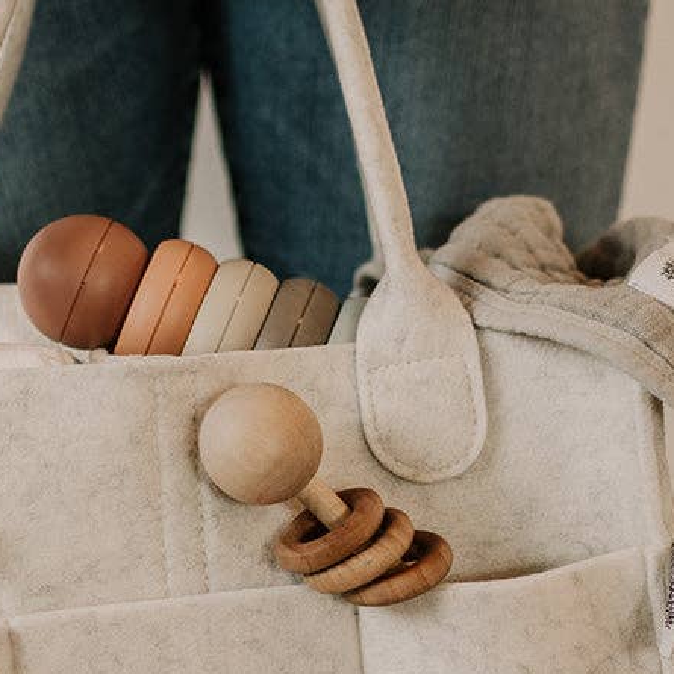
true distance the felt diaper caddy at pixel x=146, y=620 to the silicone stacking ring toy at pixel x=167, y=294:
10.6 cm
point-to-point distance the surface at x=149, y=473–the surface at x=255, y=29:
21.4 cm
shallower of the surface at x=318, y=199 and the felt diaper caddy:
the felt diaper caddy
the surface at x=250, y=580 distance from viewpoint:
85.9 cm
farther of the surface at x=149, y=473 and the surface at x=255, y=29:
the surface at x=255, y=29
